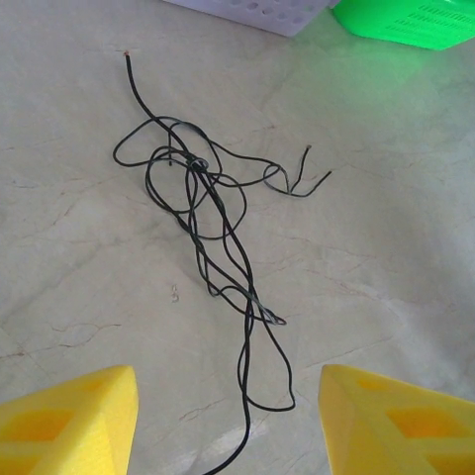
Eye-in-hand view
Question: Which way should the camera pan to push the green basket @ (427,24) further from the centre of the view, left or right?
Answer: left

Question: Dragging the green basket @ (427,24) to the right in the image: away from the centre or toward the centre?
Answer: away from the centre

